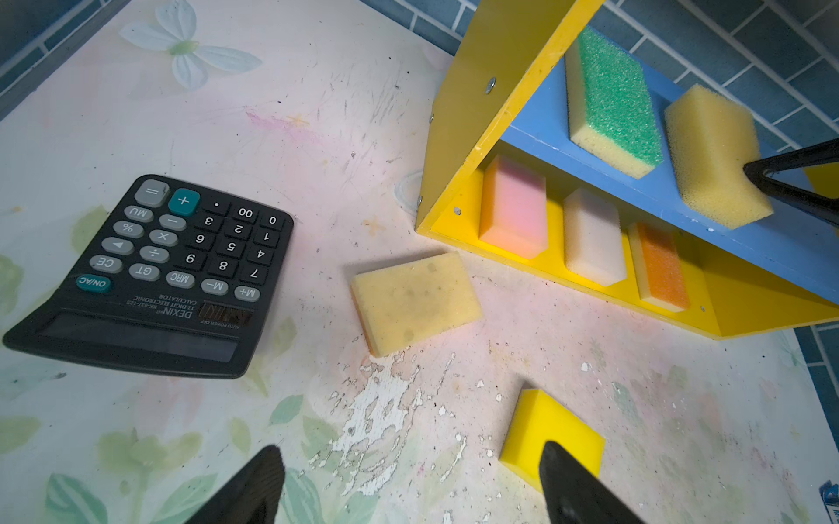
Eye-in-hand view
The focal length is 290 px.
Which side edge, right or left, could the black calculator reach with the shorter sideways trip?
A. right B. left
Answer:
B
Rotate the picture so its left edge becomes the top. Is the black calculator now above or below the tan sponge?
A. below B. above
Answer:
B
